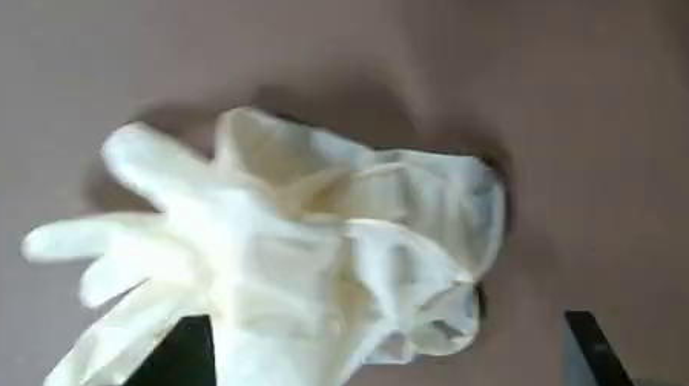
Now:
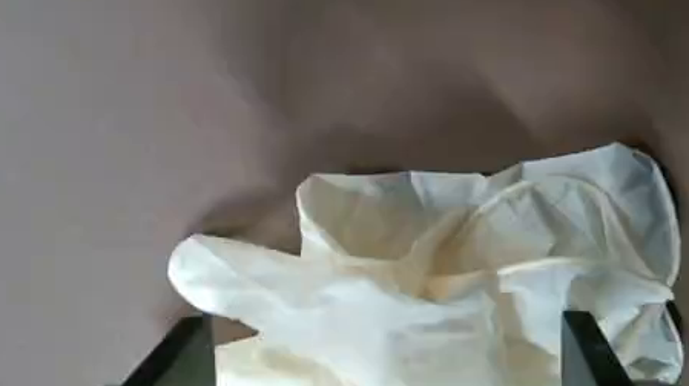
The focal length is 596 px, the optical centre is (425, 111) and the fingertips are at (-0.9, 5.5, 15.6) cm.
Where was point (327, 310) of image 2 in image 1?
[214, 206]
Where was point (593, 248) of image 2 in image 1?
[432, 228]
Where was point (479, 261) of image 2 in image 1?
[344, 208]
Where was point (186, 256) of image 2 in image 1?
[124, 138]
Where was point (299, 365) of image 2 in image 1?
[185, 242]
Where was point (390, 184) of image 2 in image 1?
[297, 132]
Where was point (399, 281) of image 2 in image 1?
[278, 202]
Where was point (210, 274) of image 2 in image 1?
[142, 155]
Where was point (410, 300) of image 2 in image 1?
[278, 217]
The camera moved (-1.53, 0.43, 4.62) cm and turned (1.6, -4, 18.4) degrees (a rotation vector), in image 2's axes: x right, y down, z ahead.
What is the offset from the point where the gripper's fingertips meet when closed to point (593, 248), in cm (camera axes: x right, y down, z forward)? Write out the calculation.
Same point in image 1: (432, 228)
Lens distortion: small
With the camera's turn undone = (432, 228) rotated by (-1.6, 4, -18.4) degrees = (513, 231)
Shift in x = 513 − 593 = -80 px
Pixels from centre = 513 − 425 = 88 px
Depth = (focal length × move right − pixels from centre × move ahead) / shift = (596 × (-1.53) − 88 × 4.62) / (-80) = (-911.88 − 406.56) / (-80) = -1318.44 / (-80) = 16.5 cm
Right of the camera = (x − centre x) × depth / focal length = (593 − 425) × 16.5 / 596 = 4.7 cm
Down from the camera = (y − centre y) × depth / focal length = (248 − 111) × 16.5 / 596 = 3.8 cm
From the fingertips = (right, down, depth) − fingertips = (4.7, 3.8, 16.5) − (-0.9, 5.5, 15.6) = (5.6, -1.7, 0.9) cm
Would the fingertips close on that exact spot? no
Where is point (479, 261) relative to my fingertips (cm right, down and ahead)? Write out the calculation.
Same point in image 1: (344, 208)
Lens distortion: small
With the camera's turn undone = (344, 208) rotated by (-1.6, 4, -18.4) degrees = (422, 238)
Shift in x = 422 − 479 = -57 px
Pixels from centre = 422 − 425 = -3 px
Depth = (focal length × move right − pixels from centre × move ahead) / shift = (596 × (-1.53) − (-3) × 4.62) / (-57) = (-911.88 − (-13.86)) / (-57) = -898.02 / (-57) = 15.8 cm
Right of the camera = (x − centre x) × depth / focal length = (479 − 425) × 15.8 / 596 = 1.4 cm
Down from the camera = (y − centre y) × depth / focal length = (261 − 111) × 15.8 / 596 = 4.0 cm
From the fingertips = (right, down, depth) − fingertips = (1.4, 4.0, 15.8) − (-0.9, 5.5, 15.6) = (2.3, -1.5, 0.2) cm
Would the fingertips close on that exact spot? maybe
